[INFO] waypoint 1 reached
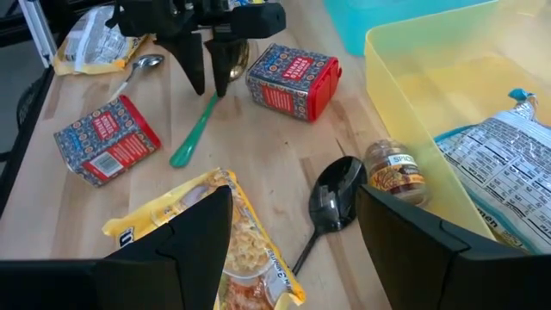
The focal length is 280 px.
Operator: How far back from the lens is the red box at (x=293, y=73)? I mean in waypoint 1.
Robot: approximately 0.29 metres
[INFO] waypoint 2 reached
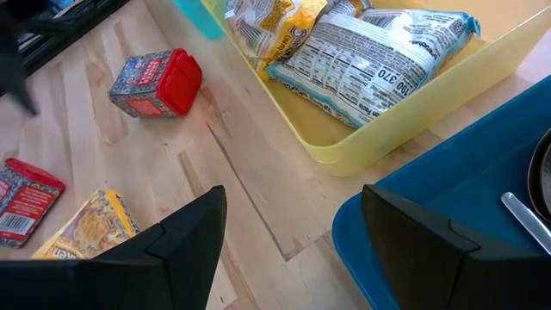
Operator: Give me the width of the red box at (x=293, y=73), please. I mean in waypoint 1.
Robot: approximately 0.09 metres
